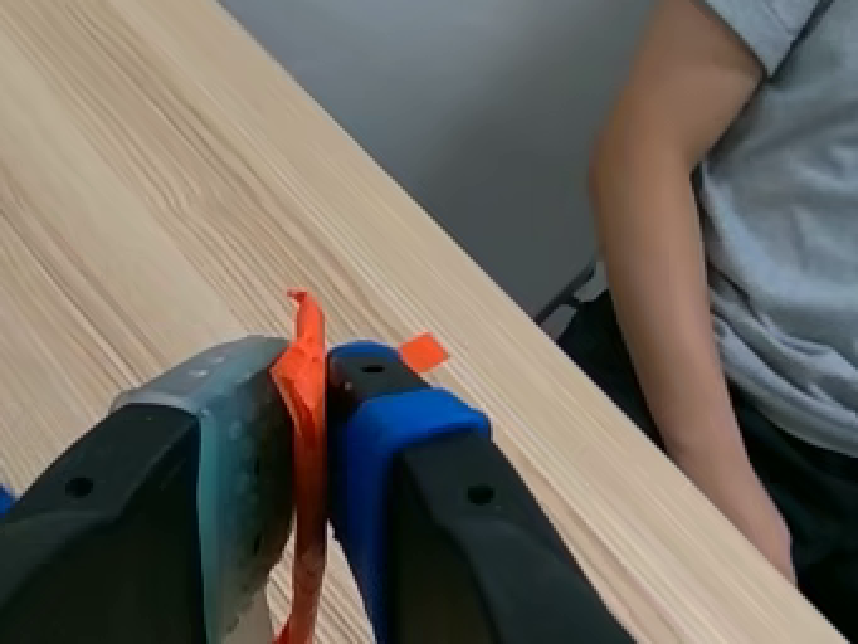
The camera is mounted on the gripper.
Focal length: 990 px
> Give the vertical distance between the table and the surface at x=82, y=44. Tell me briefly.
It's 0.0 inches up.
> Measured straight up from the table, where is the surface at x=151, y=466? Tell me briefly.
Its height is 12.5 inches.
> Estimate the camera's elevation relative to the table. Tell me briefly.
The camera is at 15.7 inches.
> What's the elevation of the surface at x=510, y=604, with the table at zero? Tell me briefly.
It's 13.1 inches up.
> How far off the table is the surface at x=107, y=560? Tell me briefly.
Its height is 12.5 inches.
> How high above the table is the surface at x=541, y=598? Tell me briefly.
Its height is 13.1 inches.
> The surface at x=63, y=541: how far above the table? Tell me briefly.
Its height is 12.7 inches.
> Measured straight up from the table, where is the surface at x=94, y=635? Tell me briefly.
It's 12.4 inches up.
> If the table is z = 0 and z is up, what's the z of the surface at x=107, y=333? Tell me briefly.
It's 0.0 inches up.
